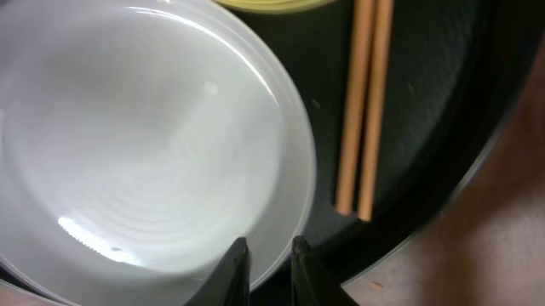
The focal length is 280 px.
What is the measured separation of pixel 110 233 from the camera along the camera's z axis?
17.6cm

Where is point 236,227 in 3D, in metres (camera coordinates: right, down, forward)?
(-0.024, 0.047, 0.177)

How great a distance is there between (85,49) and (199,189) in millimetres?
98

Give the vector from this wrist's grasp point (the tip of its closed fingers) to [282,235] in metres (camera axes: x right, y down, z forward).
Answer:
(0.007, 0.018, 0.083)

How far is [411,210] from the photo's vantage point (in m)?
0.17

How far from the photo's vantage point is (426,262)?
0.19 m

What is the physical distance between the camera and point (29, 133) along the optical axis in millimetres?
156

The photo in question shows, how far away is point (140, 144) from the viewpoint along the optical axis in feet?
0.53

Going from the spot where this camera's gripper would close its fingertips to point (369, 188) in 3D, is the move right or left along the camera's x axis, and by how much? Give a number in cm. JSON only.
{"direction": "right", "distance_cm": 6.0}

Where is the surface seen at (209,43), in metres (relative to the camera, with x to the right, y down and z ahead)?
(-0.034, -0.059, 0.147)

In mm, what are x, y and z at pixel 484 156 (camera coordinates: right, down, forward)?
(116, 1, 151)

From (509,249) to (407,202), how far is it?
0.301 ft

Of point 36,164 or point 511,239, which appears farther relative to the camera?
point 511,239

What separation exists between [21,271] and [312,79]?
0.21 meters

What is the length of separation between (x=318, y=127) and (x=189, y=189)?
0.285ft

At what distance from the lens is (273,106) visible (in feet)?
0.52

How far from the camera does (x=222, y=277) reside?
66 mm

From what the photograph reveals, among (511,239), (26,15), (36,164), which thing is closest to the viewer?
(26,15)

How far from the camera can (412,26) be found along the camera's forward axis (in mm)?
149

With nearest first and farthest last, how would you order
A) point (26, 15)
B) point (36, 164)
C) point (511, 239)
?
point (26, 15), point (36, 164), point (511, 239)

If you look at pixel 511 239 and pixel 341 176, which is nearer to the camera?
pixel 341 176

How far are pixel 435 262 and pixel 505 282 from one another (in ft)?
0.19

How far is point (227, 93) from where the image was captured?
15.5 cm

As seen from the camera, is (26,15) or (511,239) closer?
(26,15)

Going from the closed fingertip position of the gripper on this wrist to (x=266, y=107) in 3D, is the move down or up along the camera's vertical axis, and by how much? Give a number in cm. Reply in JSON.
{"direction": "up", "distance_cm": 6.0}

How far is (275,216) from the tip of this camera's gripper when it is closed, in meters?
0.08
